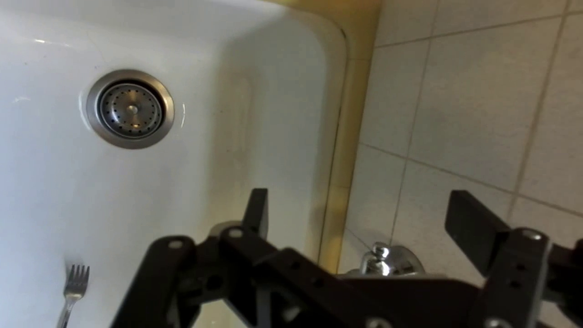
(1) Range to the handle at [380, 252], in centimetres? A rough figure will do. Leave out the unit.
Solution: 21
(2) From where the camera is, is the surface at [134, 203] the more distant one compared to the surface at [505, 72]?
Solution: Yes.
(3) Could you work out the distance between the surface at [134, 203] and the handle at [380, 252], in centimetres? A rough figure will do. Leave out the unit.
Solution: 42
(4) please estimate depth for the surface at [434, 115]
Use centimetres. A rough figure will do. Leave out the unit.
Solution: 29
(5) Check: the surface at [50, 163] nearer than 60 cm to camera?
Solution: Yes.
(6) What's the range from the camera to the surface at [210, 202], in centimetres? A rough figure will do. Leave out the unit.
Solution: 55
